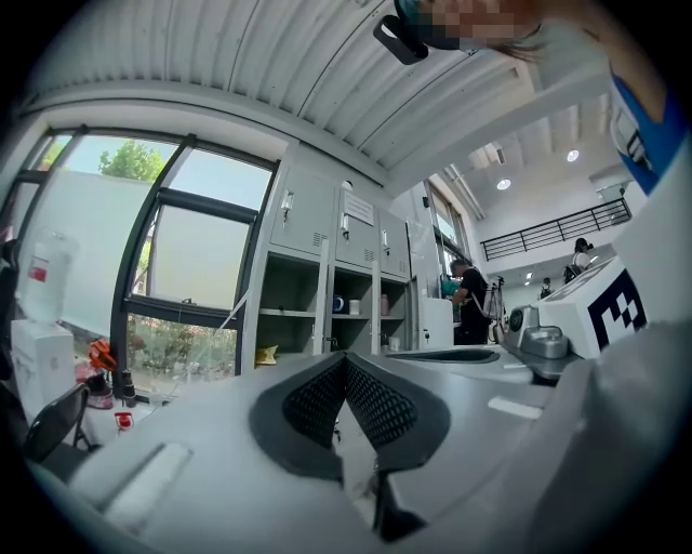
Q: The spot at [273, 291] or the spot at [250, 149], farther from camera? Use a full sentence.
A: Between the spot at [273, 291] and the spot at [250, 149], the greater distance from the camera belongs to the spot at [250, 149].
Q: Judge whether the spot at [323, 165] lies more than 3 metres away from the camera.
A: No.
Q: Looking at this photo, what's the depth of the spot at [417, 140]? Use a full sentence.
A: As far as I can tell, the spot at [417, 140] is 1.44 metres from the camera.
